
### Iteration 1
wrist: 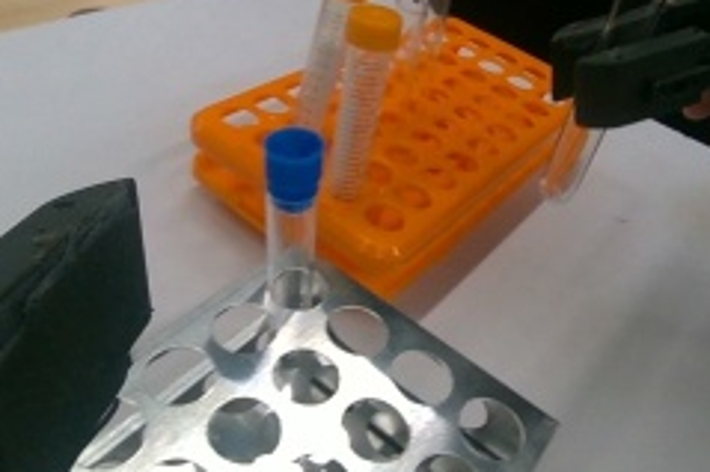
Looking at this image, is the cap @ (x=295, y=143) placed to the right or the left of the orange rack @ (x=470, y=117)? Left.
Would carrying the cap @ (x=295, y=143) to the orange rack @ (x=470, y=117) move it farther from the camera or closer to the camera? Farther.

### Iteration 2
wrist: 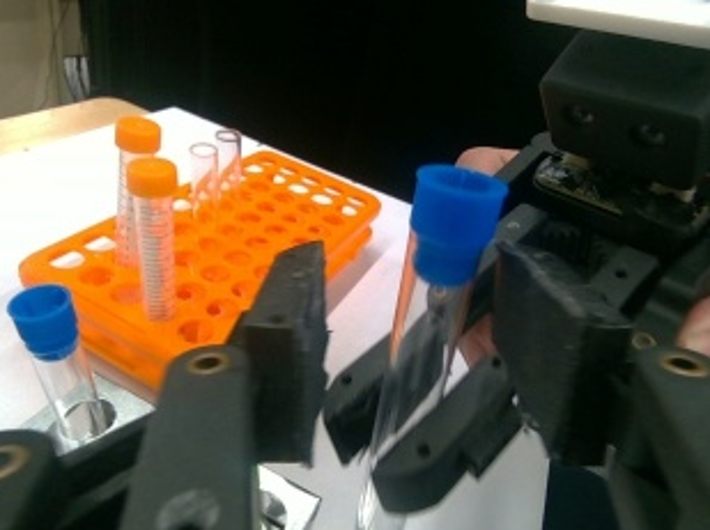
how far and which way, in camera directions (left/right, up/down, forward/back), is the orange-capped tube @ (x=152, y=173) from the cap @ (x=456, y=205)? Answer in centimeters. Left by 10.3 cm / up by 3.1 cm / forward by 12.7 cm.
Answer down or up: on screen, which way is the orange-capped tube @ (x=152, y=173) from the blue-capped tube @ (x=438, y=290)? Up.
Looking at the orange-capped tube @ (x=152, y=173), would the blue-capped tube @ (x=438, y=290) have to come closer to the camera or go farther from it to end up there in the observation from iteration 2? Farther.
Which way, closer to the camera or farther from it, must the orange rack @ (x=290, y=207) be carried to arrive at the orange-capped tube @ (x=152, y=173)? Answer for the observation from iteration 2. Closer.
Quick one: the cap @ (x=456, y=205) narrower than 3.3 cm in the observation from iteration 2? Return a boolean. True
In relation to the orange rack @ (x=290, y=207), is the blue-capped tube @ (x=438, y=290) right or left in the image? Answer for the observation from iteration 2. Right.
